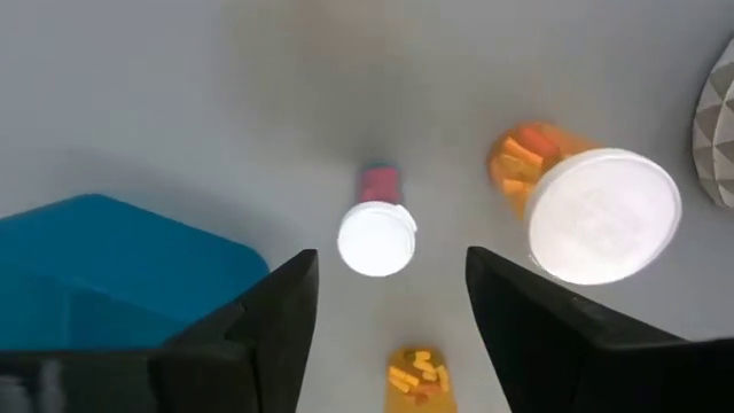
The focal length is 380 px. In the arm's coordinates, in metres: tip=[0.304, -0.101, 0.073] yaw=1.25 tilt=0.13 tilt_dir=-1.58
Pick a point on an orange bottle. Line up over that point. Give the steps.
Orange bottle: pixel (579, 207)
Spot straight below the gripper: (403, 234)
Gap right in the image ~ 0.055 m
Gap up in the image ~ 0.013 m
Image right, in the arm's axes = (cos(yaw), sin(yaw)) = (cos(1.25), sin(1.25)) = (0.315, 0.949)
Image up, in the arm's axes = (-sin(yaw), cos(yaw)) = (-0.949, 0.315)
Move = gap right * image right + gap up * image up = 0.055 * (0.315, 0.949) + 0.013 * (-0.949, 0.315) = (0.005, 0.056) m
New position = tip + move = (0.304, -0.101) + (0.005, 0.056) = (0.309, -0.045) m
Distance to move = sqrt(0.005**2 + 0.056**2) = 0.056 m
Lined up before moving (within 0.02 m)? 0.056 >= 0.02, so no
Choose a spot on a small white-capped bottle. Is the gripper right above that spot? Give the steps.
Small white-capped bottle: pixel (376, 234)
Spot straight below the gripper: (403, 234)
Gap right in the image ~ -0.009 m
Gap up in the image ~ -0.001 m
Image right, in the arm's axes = (cos(yaw), sin(yaw)) = (cos(1.25), sin(1.25)) = (0.315, 0.949)
Image up, in the arm's axes = (-sin(yaw), cos(yaw)) = (-0.949, 0.315)
Move = gap right * image right + gap up * image up = -0.009 * (0.315, 0.949) + (-0.001) * (-0.949, 0.315) = (-0.002, -0.009) m
New position = tip + move = (0.304, -0.101) + (-0.002, -0.009) = (0.302, -0.110) m
Distance to move = sqrt((-0.002)**2 + (-0.009)**2) = 0.009 m
Lined up (within 0.02 m)? 0.009 < 0.02, so yes
